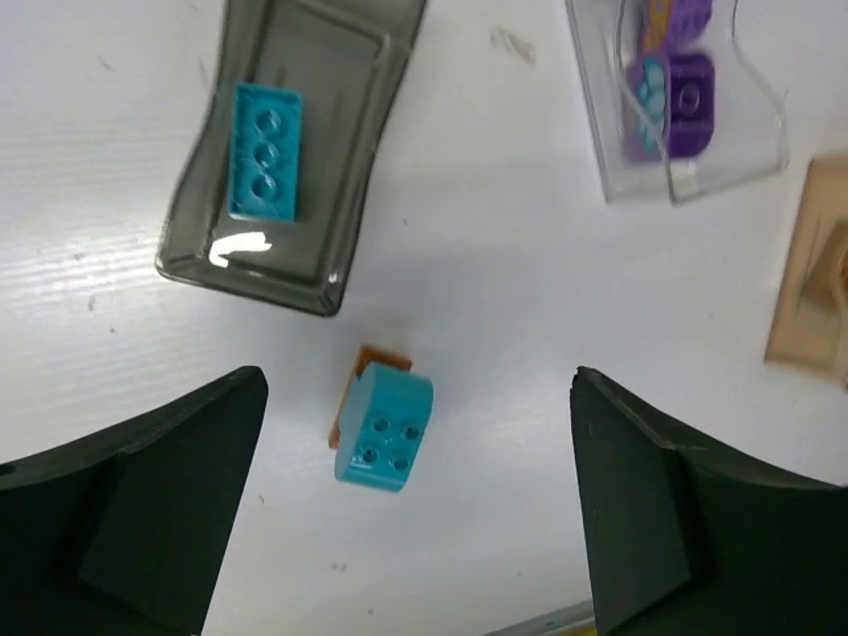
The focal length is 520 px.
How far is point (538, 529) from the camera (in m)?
0.361
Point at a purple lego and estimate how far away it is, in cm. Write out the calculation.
Pixel: (676, 23)
Opposite edges: (644, 27), (705, 27)
Apparent size = 705 - 644 = 61 px
True size ≈ 3.4 cm
Depth = focal length * true size / apparent size = 520 * 3.4 / 61 = 29.0 cm
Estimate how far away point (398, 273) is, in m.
0.308
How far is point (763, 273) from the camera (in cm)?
37.5
